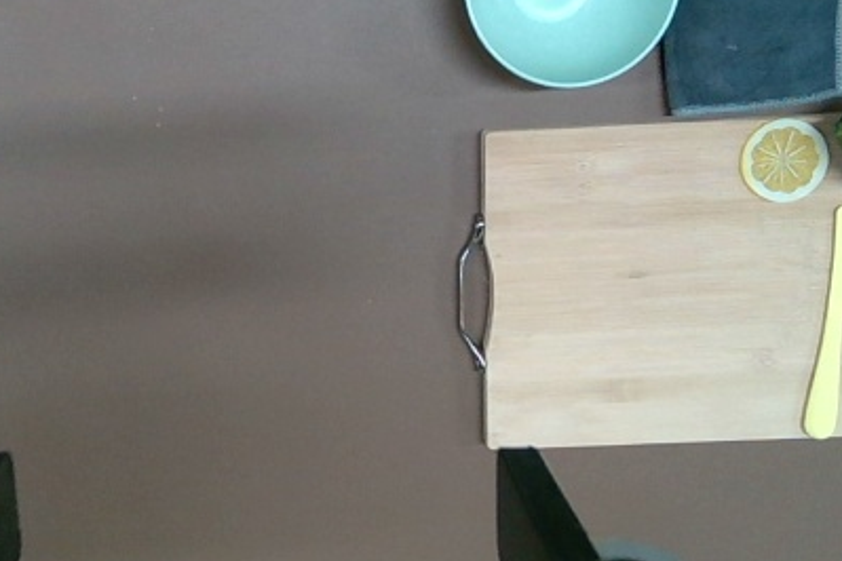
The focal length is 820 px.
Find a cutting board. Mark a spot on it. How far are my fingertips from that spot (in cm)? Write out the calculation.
Where the fingertips would meet: pixel (259, 462), depth ≈ 16.4 cm
Cutting board: pixel (657, 294), depth ≈ 57.6 cm
Forward = object depth - fingertip depth = 57.6 - 16.4 = 41.2 cm
Right of the fingertips ≈ 25.5 cm
Down from the fingertips ≈ 3.1 cm
Total distance = √(forward² + right² + down²) = √(41.2² + 25.5² + 3.1²) = 48.6 cm
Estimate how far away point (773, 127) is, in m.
0.551
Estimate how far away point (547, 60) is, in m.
0.533
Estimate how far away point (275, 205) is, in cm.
58.1
